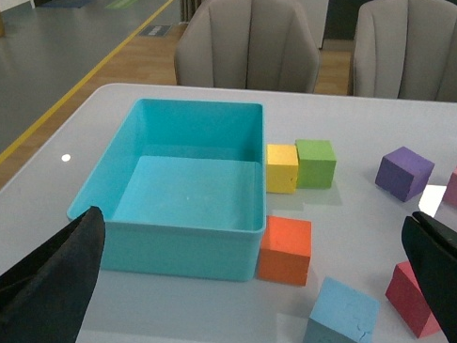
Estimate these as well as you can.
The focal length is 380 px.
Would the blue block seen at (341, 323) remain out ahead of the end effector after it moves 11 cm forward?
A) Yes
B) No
A
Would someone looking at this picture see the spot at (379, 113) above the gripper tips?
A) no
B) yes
B
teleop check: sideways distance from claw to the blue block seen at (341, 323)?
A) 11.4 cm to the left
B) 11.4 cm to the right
B
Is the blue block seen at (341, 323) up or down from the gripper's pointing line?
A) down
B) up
A
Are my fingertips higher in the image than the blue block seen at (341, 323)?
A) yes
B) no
A
